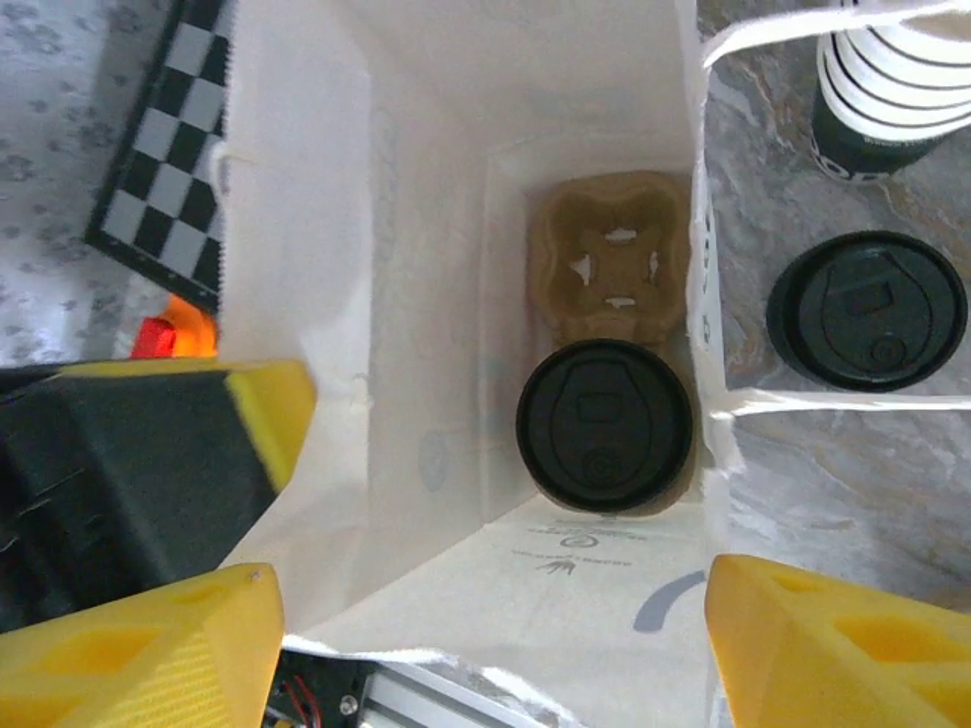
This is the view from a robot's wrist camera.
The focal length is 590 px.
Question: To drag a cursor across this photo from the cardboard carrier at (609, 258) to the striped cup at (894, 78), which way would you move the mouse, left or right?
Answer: Right.

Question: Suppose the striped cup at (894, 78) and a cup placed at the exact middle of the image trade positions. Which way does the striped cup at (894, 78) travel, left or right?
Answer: Left.

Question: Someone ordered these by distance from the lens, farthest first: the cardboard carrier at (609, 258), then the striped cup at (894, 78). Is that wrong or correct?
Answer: Correct.

